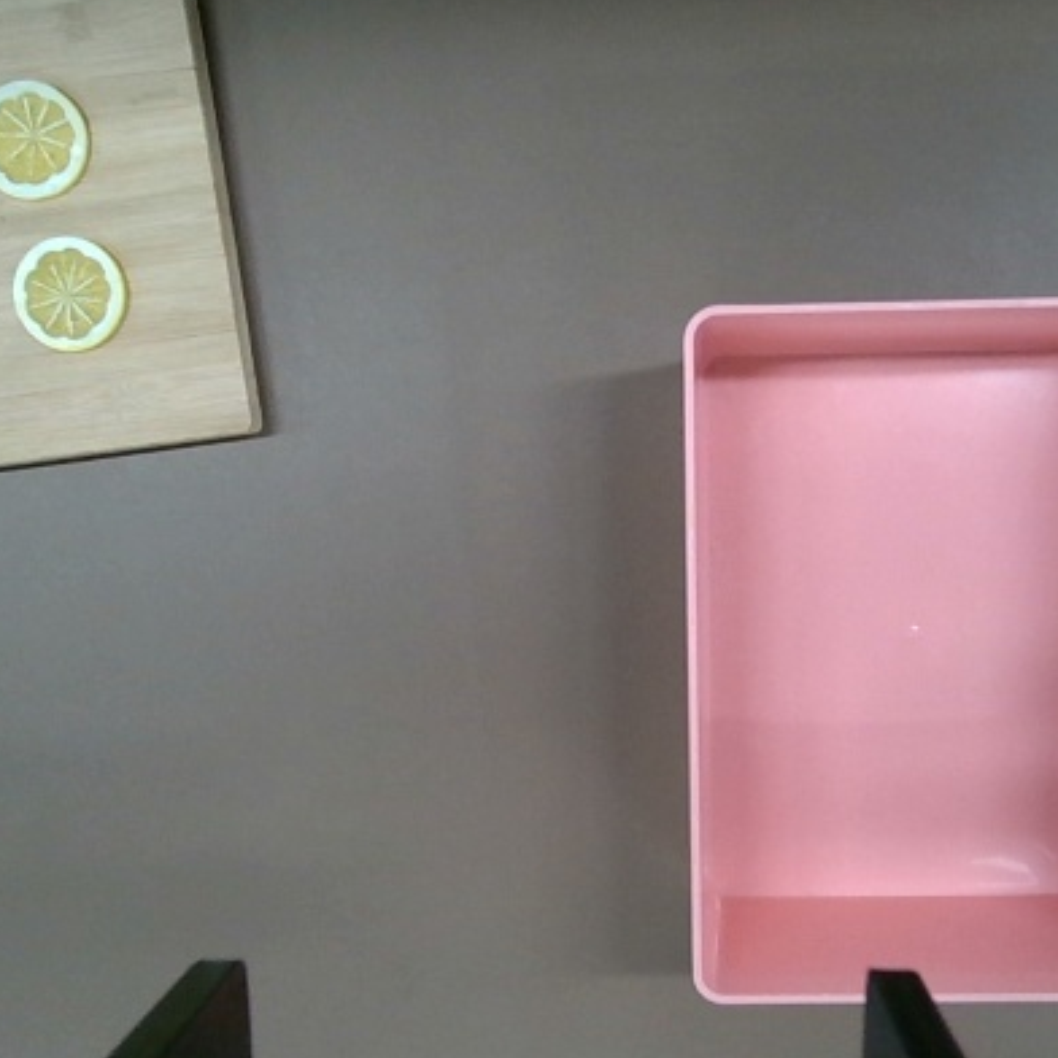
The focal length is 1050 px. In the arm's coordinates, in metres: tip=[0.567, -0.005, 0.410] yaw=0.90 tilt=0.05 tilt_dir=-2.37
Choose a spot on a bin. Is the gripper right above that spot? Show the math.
Bin: at (694, 635)
Where the gripper would land: (649, 636)
Gap right in the image ≈ 0.024 m
Gap up in the image ≈ 0.014 m
Image right, in the arm's axes = (cos(yaw), sin(yaw)) = (cos(0.90), sin(0.90)) = (0.622, 0.783)
Image up, in the arm's axes = (-sin(yaw), cos(yaw)) = (-0.783, 0.622)
Move = gap right × image right + gap up × image up = 0.024 × (0.622, 0.783) + 0.014 × (-0.783, 0.622) = (0.004, 0.028) m
Goal = tip + move = (0.567, -0.005) + (0.004, 0.028) = (0.571, 0.023) m
Distance to move = √(0.004² + 0.028²) = 0.028 m
Lined up (within 0.02 m)? 0.028 ≥ 0.02, so no
